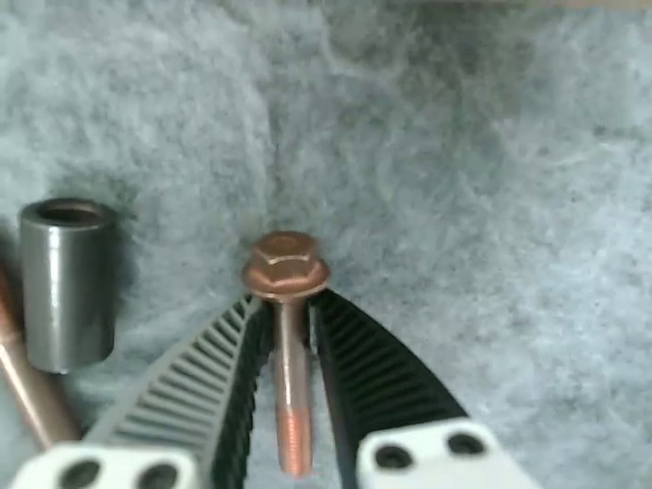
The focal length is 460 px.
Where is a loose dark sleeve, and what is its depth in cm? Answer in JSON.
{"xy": [66, 280], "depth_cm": 10.6}
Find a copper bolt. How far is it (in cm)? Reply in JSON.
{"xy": [286, 269], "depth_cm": 10.9}
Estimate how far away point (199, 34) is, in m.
0.099
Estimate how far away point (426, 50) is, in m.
0.104
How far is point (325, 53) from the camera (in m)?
0.103
